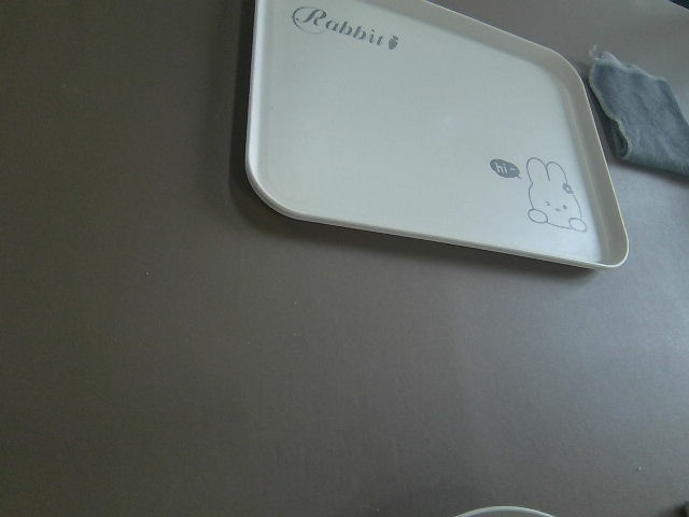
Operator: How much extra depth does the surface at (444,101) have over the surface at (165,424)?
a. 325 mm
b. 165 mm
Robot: b
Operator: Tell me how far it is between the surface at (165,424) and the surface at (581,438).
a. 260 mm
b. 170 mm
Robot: a
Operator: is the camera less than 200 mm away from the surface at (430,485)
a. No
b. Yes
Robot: a
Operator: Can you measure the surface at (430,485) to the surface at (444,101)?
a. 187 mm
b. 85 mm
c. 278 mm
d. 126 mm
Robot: c
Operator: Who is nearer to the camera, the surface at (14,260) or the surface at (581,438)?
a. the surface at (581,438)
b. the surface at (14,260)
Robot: b
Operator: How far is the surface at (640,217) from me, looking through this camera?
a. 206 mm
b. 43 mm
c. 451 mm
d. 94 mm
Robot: c
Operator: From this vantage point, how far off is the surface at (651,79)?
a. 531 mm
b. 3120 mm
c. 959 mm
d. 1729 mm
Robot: a
